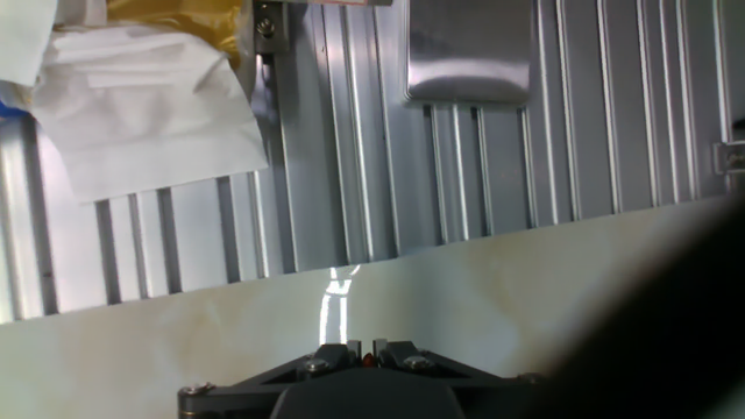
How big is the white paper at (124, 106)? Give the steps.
Real span ~ 12.1 cm
Edge pixels: (41, 123), (239, 85)
Span in the image = sqrt((239 - 41)**2 + (123 - 85)**2) = 202 px
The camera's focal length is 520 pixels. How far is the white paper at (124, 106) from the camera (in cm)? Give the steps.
Depth = focal length * real span / span in the image = 520 * 12.1 / 202 = 31.1 cm
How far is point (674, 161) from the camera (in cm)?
45.6
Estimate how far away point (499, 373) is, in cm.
41.9
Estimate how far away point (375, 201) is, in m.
0.396
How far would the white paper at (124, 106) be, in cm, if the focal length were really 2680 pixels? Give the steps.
Depth = focal length * real span / span in the image = 2680 * 12.1 / 202 = 160.5 cm
